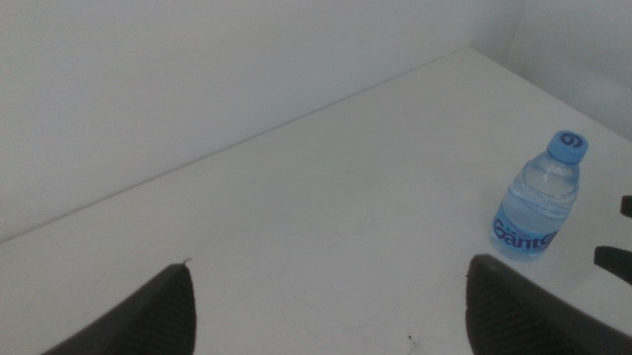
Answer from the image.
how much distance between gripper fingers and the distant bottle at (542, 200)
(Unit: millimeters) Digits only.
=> 384
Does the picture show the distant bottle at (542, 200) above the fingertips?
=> yes
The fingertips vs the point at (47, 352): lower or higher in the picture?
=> higher
